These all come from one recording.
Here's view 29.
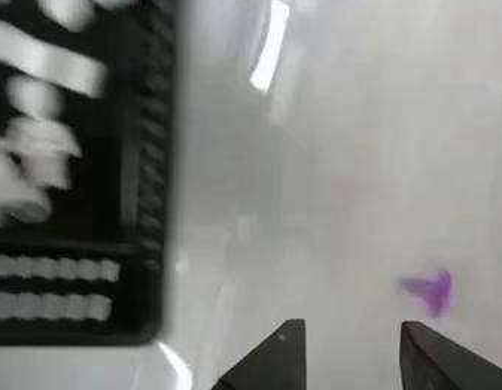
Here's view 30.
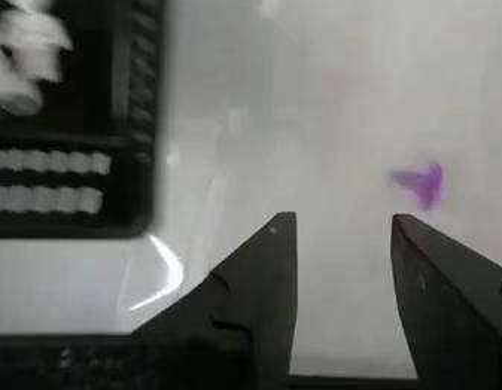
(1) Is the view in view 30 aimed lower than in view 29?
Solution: Yes
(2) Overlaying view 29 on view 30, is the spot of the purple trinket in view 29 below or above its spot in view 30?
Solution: Below
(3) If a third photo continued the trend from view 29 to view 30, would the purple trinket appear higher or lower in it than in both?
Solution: Higher
